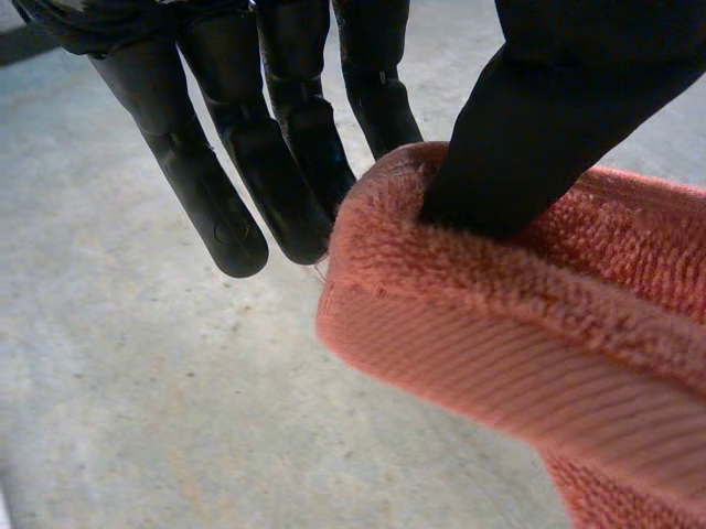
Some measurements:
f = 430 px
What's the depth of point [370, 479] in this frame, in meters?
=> approx. 0.632 meters
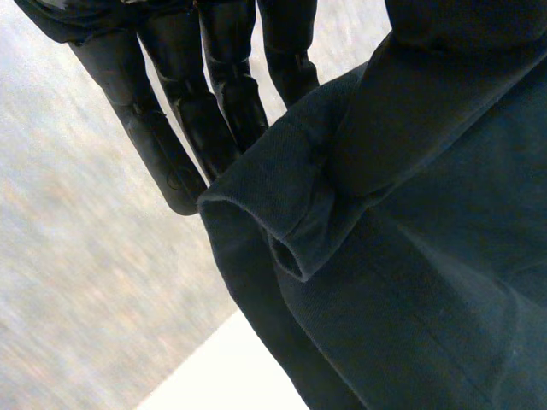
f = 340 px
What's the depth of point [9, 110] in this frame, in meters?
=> approx. 0.547 meters
